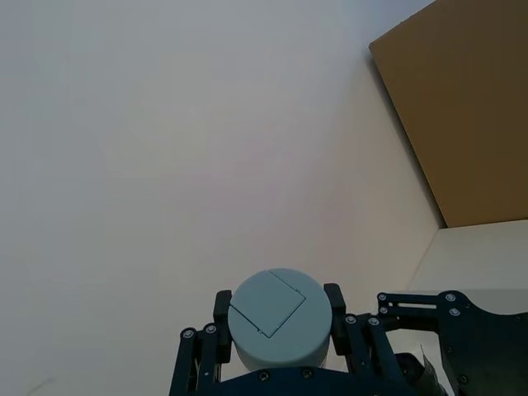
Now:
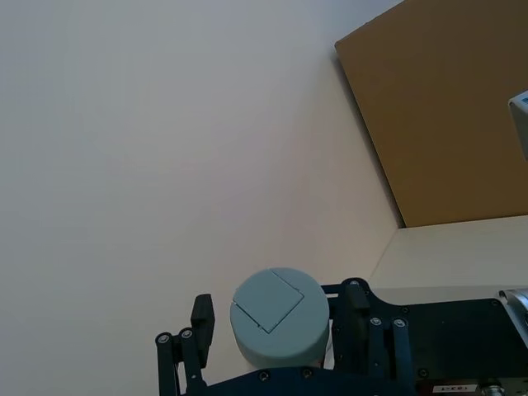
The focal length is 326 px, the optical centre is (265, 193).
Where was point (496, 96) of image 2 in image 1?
out of view
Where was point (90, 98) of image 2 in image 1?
[144, 114]
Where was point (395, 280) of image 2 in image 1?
[438, 282]
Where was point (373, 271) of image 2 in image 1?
[414, 273]
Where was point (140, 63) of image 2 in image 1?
[187, 78]
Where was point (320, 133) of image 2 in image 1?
[357, 135]
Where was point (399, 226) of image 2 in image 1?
[440, 226]
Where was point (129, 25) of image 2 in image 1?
[176, 44]
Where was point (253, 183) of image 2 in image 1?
[293, 187]
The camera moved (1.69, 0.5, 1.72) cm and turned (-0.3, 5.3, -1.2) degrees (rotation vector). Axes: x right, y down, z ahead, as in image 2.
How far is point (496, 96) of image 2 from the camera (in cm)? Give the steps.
Match in image 1: out of view, so can't triangulate
Estimated depth ≈ 66.1 cm
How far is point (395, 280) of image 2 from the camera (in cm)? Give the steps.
Match in image 1: (438, 282)
Lens distortion: small
Without the rotation = (438, 282) rotated by (0.3, -5.3, 1.2) degrees = (399, 280)
Disparity in x = 399 - 395 = 4 px, too small to triangulate
Estimated depth ≈ 72.7 cm
